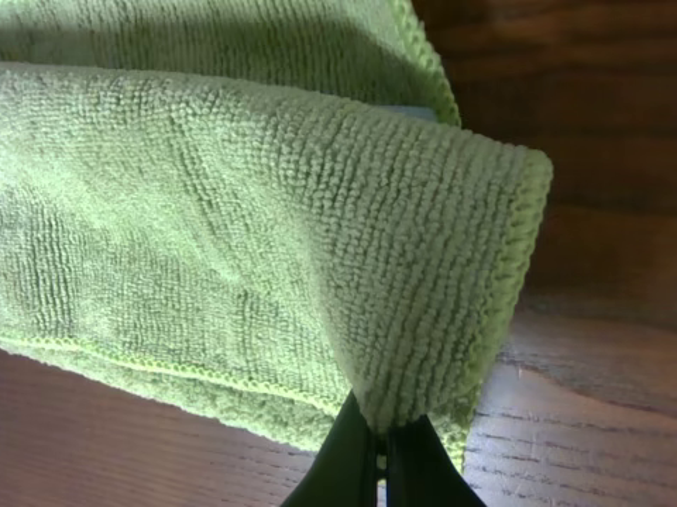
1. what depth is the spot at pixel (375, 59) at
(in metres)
The camera is 0.101 metres from the spot at pixel (375, 59).
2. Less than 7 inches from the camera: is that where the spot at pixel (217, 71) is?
Yes
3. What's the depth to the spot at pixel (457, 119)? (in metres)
That's 0.097 metres.
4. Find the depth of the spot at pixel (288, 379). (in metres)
It's about 0.128 metres away.
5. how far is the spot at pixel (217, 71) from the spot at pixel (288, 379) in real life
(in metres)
Estimated: 0.083 metres.
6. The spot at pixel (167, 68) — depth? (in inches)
About 4.8 inches.
